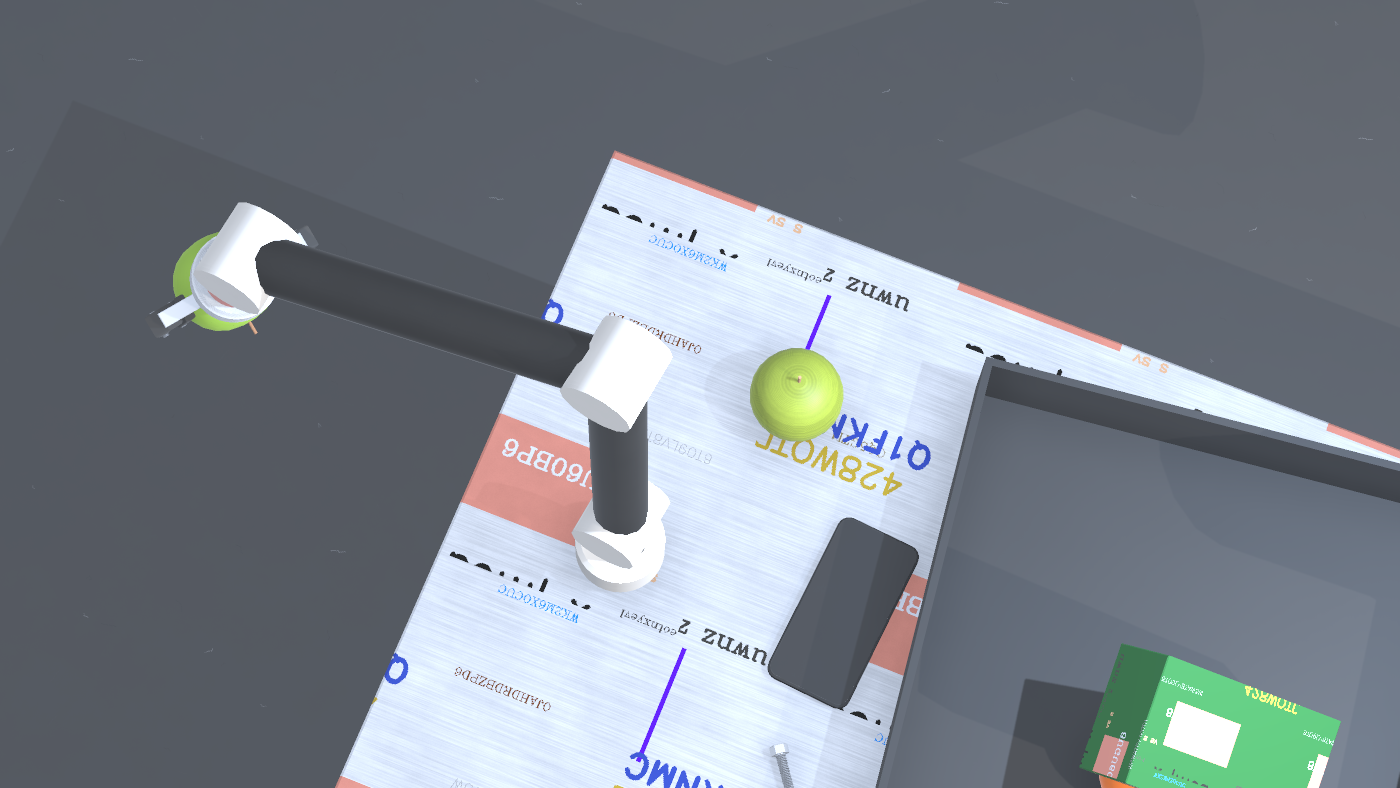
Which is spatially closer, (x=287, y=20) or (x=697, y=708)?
(x=697, y=708)

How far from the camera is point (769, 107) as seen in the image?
135.76 inches

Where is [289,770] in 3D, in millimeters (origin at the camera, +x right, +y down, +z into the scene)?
(-392, 359, 3222)

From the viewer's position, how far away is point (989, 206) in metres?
3.422

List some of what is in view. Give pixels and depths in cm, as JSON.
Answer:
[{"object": "phone", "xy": [843, 613], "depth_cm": 259.3}, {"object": "box", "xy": [1201, 730], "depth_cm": 243.4}]

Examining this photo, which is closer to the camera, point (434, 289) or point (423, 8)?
point (434, 289)

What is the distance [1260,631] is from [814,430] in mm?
377

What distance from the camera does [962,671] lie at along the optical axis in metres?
2.587

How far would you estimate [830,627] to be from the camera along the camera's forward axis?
8.495 feet

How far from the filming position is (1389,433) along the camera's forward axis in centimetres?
336.0

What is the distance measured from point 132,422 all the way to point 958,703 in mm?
1082

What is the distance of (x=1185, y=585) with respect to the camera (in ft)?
8.574

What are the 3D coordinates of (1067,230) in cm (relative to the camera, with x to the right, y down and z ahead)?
(37.2, -16.5, 341.7)

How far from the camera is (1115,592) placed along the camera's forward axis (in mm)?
2610

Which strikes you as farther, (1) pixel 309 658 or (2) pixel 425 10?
(2) pixel 425 10

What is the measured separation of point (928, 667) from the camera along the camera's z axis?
2.587 metres

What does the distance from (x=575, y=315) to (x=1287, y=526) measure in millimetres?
582

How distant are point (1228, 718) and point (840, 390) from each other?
398 millimetres
